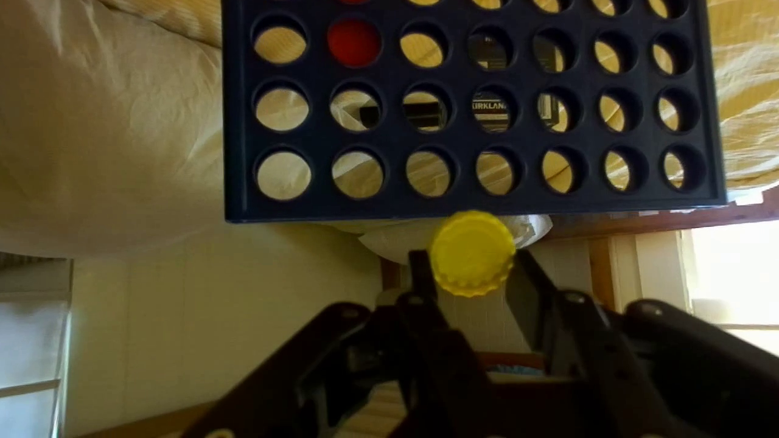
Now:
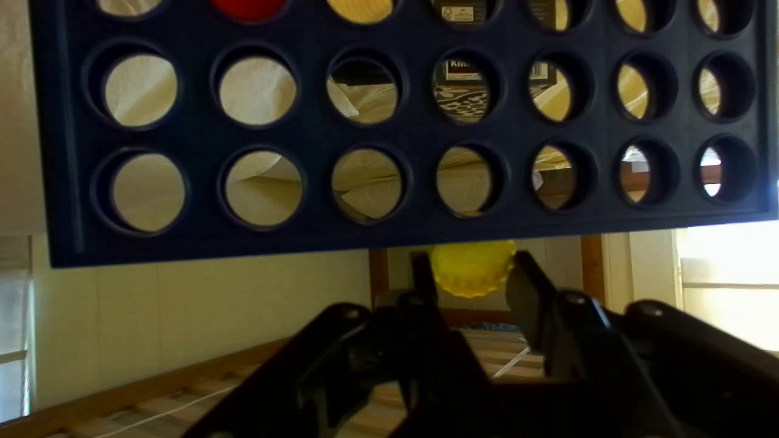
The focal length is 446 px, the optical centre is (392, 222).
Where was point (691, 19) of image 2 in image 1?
[649, 63]
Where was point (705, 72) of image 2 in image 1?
[662, 99]
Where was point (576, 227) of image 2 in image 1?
[576, 205]
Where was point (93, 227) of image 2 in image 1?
[252, 195]
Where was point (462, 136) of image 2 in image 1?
[492, 140]
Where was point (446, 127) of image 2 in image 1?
[481, 134]
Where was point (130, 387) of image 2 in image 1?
[153, 420]
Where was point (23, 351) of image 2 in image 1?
[56, 380]
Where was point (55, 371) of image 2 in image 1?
[84, 401]
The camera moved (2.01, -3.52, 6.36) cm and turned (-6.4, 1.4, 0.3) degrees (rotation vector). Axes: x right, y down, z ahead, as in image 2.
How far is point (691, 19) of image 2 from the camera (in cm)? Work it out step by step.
In image 1: (649, 63)
Lens distortion: small
With the camera's turn undone = (649, 63) rotated by (6.4, -1.4, -0.3) degrees = (646, 6)
Parallax in x = 646 − 691 = -45 px
Pixels from centre = 646 − 392 = 254 px
Depth = (focal length × move right − pixels from centre × move ahead) / parallax = (446 × 2.01 − 254 × 6.36) / (-45) = (896.46 − 1615.44) / (-45) = -718.98 / (-45) = 16.0 cm
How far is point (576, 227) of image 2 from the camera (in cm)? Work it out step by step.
In image 1: (576, 205)
Lens distortion: small
With the camera's turn undone = (576, 205) rotated by (6.4, -1.4, -0.3) degrees = (565, 154)
Parallax in y = 154 − 227 = -73 px
Pixels from centre = 154 − 222 = -68 px
Depth = (focal length × move down − pixels from centre × move ahead) / parallax = (446 × (-3.52) − (-68) × 6.36) / (-73) = (-1569.92 − (-432.48)) / (-73) = -1137.44 / (-73) = 15.6 cm
